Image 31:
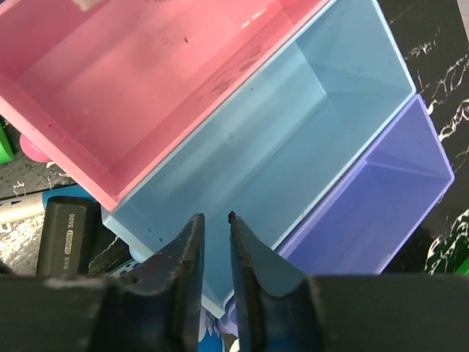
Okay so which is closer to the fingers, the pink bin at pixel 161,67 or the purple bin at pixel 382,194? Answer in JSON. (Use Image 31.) {"answer": "pink bin"}
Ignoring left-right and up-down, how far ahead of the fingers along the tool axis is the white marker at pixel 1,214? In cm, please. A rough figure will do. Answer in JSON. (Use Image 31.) {"answer_cm": 1}
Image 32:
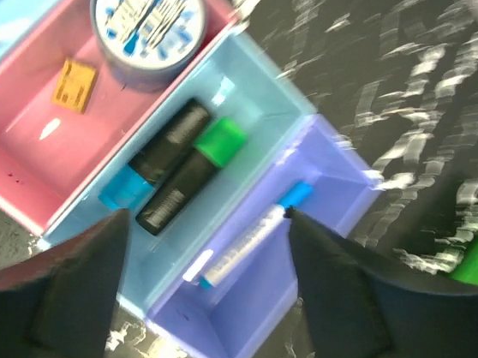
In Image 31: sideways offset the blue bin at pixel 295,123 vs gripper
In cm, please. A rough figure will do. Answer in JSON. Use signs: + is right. {"right_cm": 6}
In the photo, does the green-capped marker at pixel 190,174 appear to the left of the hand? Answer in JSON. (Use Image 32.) {"answer": true}
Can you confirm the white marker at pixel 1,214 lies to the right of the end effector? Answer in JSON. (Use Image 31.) {"answer": false}
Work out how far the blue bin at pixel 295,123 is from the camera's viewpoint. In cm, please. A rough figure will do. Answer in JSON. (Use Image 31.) {"answer_cm": 23}
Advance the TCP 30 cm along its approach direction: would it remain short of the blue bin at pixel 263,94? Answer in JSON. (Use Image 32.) {"answer": false}
